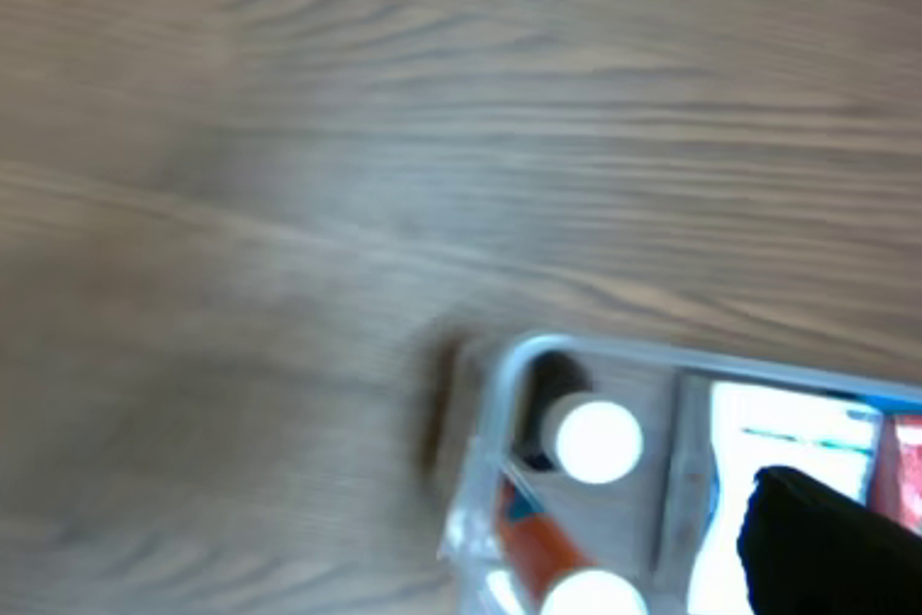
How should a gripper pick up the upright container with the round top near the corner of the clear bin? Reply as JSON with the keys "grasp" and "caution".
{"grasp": "close gently around the sides of the lid from above, then lift straight up", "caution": "avoid hitting the bin wall or the container lying nearby"}

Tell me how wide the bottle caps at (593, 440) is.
0.036 meters

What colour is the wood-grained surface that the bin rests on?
Greyish brown

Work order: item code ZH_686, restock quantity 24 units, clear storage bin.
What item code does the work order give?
ZH_686

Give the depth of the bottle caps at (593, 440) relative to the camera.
0.284 meters

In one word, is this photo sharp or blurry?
Blurry

